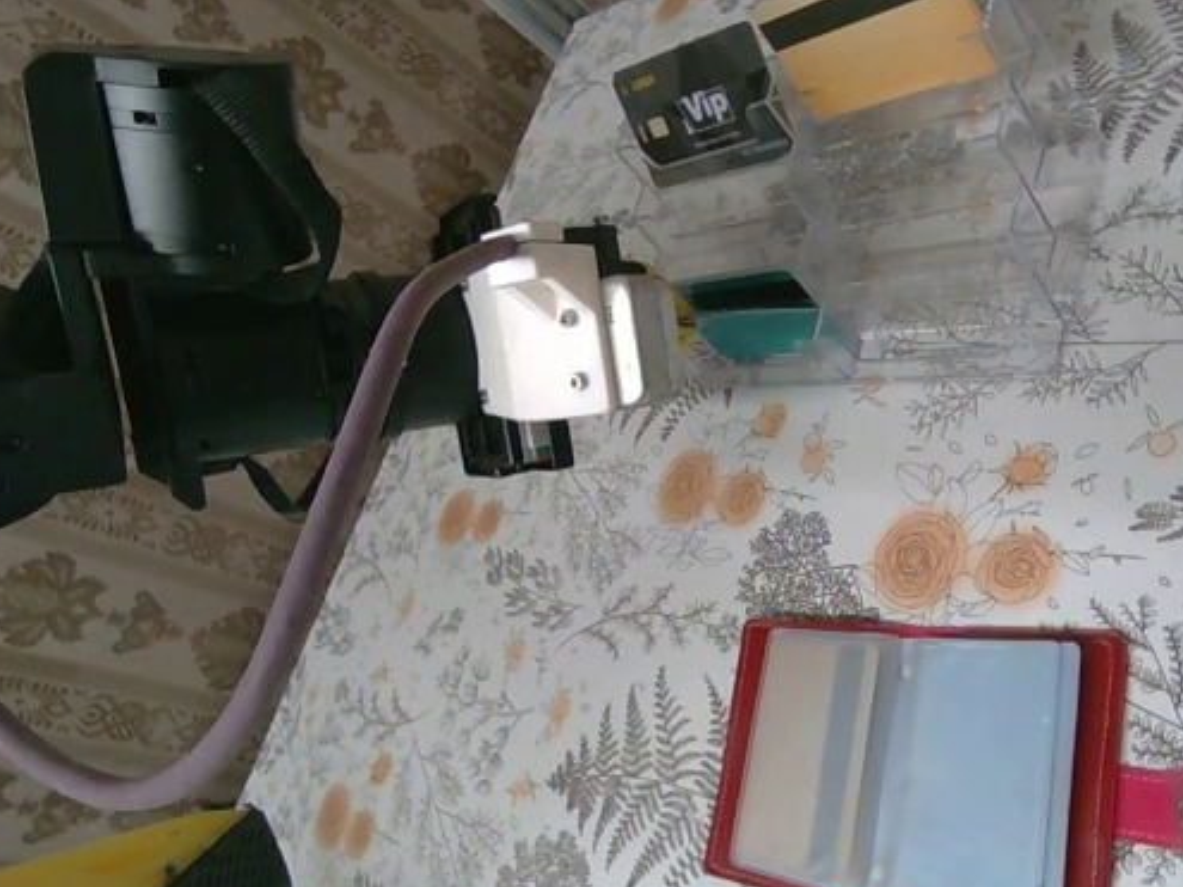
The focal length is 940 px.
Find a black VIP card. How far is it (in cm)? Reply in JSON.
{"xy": [703, 111], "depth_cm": 41.2}
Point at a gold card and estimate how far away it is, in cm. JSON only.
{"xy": [883, 39], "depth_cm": 33.9}
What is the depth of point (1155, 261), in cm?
34.2
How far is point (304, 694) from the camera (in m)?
0.67
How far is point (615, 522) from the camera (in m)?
0.50
